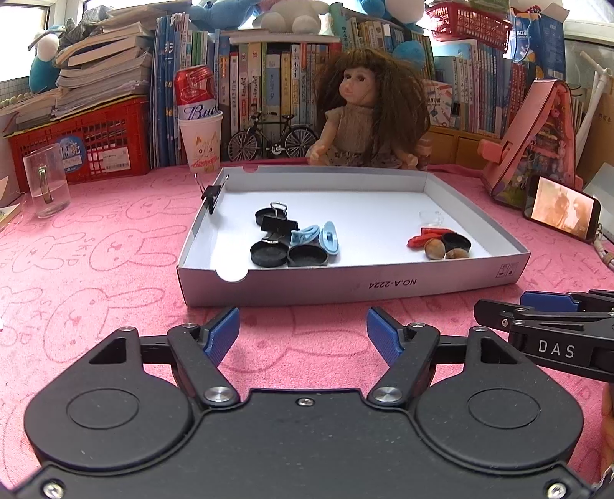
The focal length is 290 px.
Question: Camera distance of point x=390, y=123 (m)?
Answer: 0.407 meters

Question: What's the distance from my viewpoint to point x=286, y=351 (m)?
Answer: 0.165 meters

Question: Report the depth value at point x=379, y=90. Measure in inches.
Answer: 15.4 inches

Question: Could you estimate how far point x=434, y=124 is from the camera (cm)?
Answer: 52.3 centimeters

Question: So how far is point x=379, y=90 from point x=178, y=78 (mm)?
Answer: 316 millimeters

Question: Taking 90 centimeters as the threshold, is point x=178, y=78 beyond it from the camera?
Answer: no

